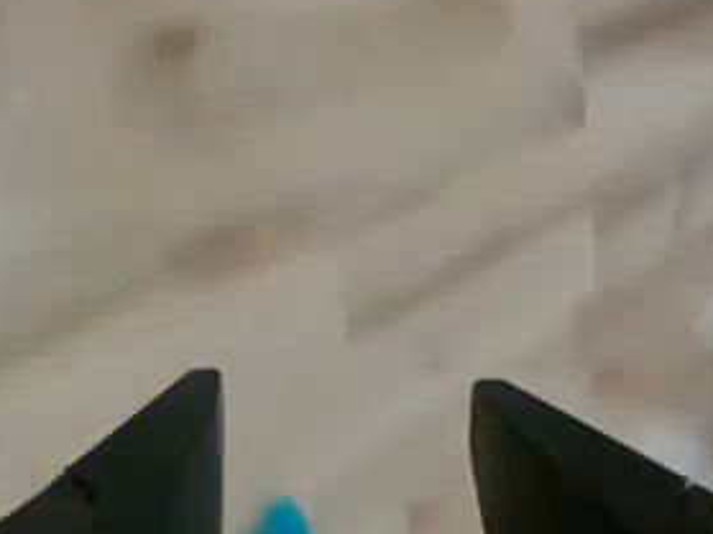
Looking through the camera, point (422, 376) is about 35 cm away.
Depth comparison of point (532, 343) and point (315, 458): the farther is point (532, 343).
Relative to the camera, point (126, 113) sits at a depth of 24 cm.
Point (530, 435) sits 9 cm from the camera.
